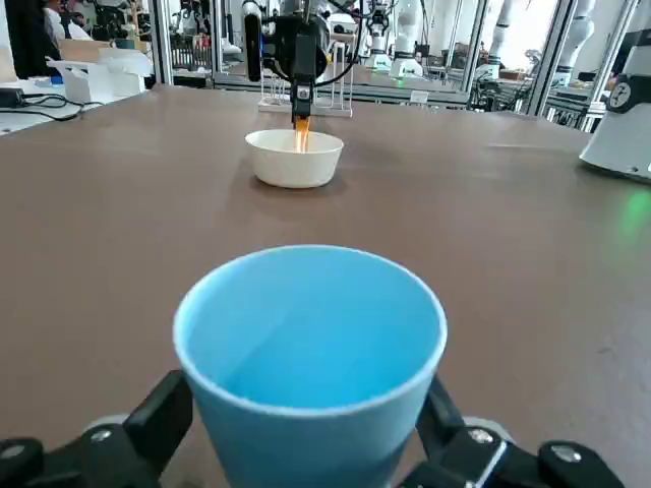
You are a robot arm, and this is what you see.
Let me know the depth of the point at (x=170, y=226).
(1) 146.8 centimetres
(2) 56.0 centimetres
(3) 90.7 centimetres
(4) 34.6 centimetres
(4) 34.6 centimetres
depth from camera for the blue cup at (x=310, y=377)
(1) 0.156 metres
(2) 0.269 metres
(1) 0.156 metres
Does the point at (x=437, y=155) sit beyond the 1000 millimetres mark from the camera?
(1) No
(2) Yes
(1) No
